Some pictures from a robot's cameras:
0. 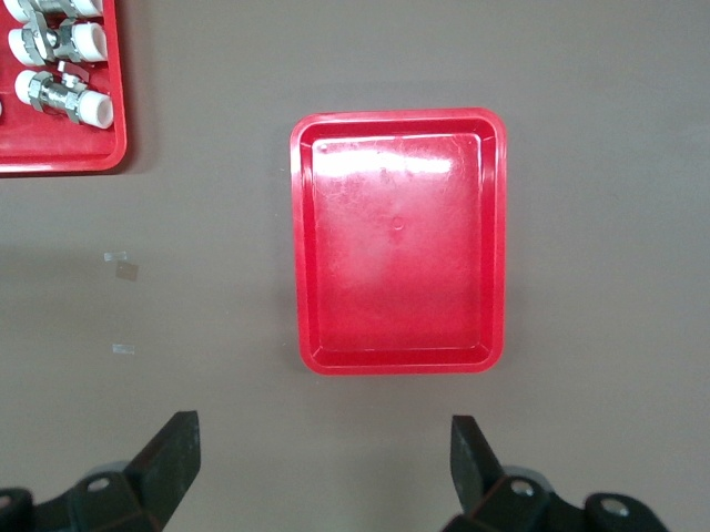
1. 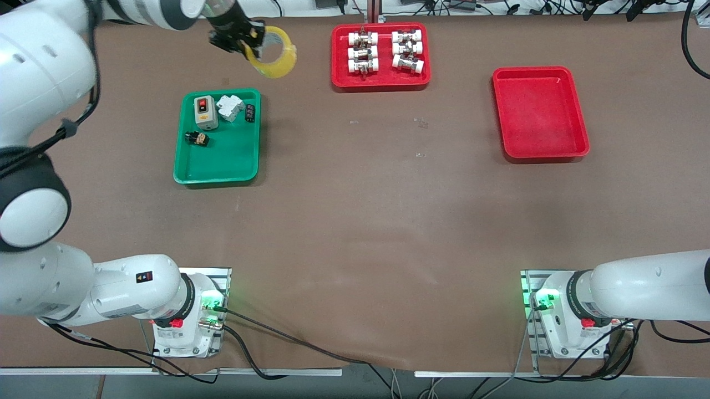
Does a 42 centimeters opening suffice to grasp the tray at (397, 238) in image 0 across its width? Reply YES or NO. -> YES.
